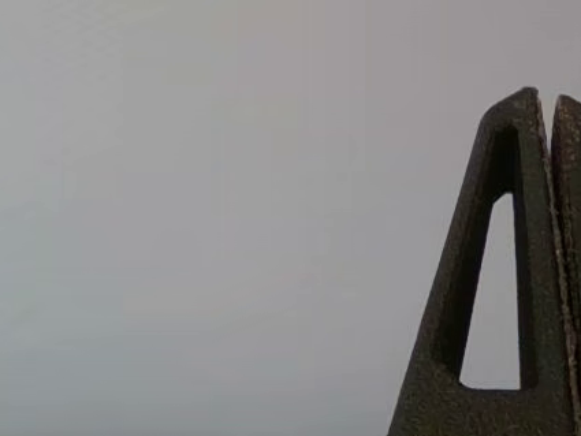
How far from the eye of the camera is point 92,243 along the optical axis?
533 mm

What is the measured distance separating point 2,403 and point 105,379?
78 mm

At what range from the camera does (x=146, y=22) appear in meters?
0.413

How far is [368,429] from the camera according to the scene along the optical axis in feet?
2.233

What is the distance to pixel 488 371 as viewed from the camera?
583 millimetres

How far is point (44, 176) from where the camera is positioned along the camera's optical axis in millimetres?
492

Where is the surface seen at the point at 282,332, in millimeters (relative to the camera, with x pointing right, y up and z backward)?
(-2, -73, -592)

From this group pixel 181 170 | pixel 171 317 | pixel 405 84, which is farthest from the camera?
pixel 171 317

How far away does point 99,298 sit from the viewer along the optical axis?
1.870 feet

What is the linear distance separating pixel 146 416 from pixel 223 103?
0.305m

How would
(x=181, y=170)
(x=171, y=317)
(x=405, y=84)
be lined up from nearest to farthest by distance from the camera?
(x=405, y=84)
(x=181, y=170)
(x=171, y=317)

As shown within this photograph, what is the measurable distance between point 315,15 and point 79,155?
14.9 centimetres

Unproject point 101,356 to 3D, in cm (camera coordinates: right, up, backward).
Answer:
(-11.7, -8.8, -61.7)

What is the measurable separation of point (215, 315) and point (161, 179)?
0.122 meters

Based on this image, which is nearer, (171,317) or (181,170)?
(181,170)

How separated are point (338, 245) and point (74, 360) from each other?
0.204 m

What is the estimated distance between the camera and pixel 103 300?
0.572m

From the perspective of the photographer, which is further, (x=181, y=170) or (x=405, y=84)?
(x=181, y=170)

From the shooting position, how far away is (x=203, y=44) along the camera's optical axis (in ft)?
1.379

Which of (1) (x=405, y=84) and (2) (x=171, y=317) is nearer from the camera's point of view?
(1) (x=405, y=84)

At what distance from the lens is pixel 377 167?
0.475m

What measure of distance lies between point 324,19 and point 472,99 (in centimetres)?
8.7

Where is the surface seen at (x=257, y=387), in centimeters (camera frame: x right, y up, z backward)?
(-1.9, -11.6, -64.0)
